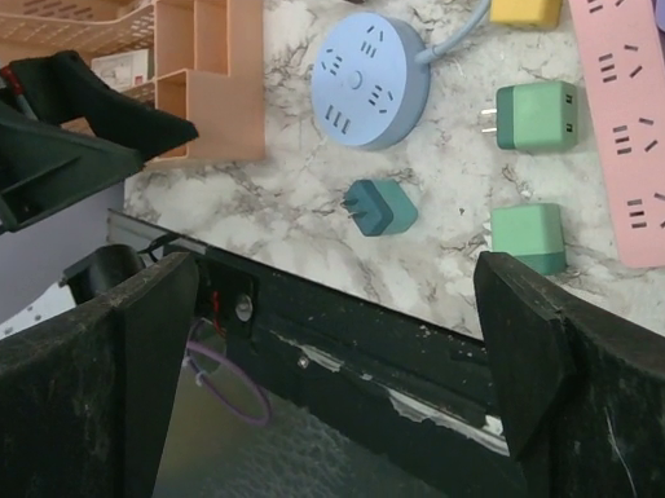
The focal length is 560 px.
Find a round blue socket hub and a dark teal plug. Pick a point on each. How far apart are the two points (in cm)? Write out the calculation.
Round blue socket hub: pixel (370, 82), depth ≈ 44.2 cm
Dark teal plug: pixel (381, 207), depth ≈ 42.2 cm
Offset across the image ≈ 9.8 cm
Depth offset = 44.2 - 42.2 = 2.0 cm
Total distance = √(offset across the image² + depth offset²) = √(9.8² + 2.0²) = 10.0 cm
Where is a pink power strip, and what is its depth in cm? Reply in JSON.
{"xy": [628, 71], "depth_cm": 31.0}
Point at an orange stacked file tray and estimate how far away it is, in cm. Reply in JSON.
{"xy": [197, 7], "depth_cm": 56.1}
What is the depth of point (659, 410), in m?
0.062
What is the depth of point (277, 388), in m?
0.570
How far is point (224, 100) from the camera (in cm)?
55.0
